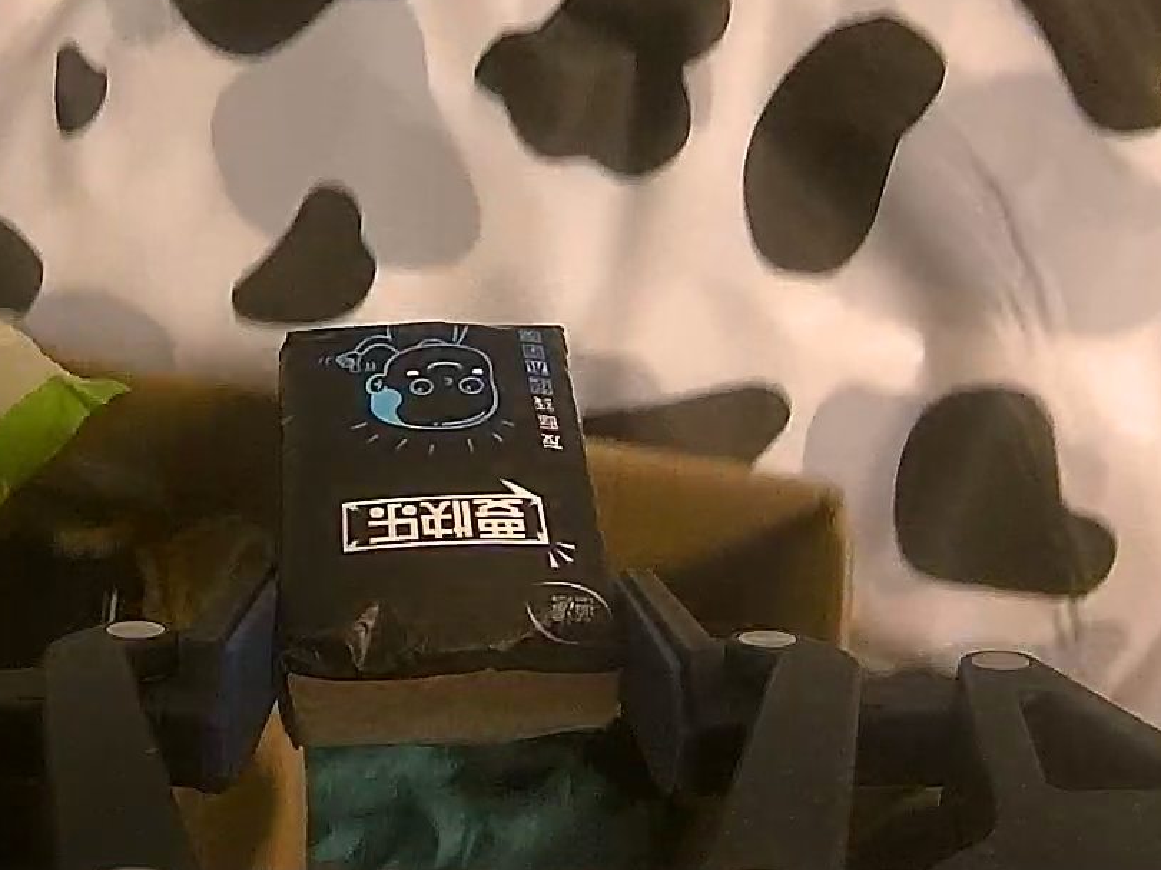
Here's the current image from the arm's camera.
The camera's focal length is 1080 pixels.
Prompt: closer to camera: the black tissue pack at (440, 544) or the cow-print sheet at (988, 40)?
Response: the black tissue pack

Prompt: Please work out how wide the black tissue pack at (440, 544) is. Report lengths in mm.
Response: 41 millimeters

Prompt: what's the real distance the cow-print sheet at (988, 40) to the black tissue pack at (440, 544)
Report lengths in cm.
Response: 23.1 centimeters

